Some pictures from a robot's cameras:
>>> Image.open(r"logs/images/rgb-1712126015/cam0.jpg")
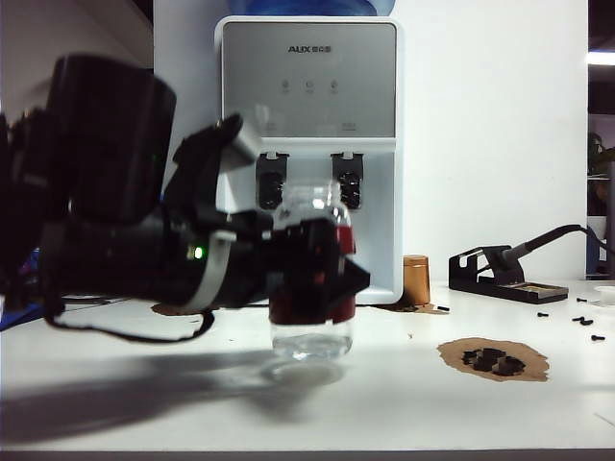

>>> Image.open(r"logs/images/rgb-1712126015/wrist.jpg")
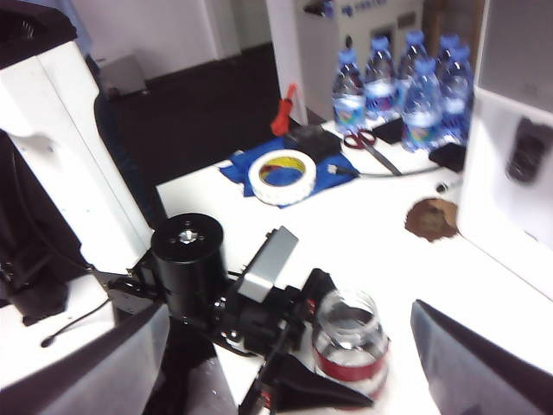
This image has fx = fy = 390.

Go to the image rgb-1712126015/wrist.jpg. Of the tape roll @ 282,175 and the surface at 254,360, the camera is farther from the tape roll @ 282,175.
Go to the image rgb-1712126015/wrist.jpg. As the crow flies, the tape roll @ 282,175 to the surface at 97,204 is 15.6 in.
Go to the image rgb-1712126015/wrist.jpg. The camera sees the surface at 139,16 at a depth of 136.3 in.
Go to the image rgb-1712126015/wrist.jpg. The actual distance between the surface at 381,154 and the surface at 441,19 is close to 63.1 in.
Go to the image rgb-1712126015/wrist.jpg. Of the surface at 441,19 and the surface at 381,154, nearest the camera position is the surface at 381,154.
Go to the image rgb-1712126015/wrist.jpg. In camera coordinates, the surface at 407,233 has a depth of 22.8 in.
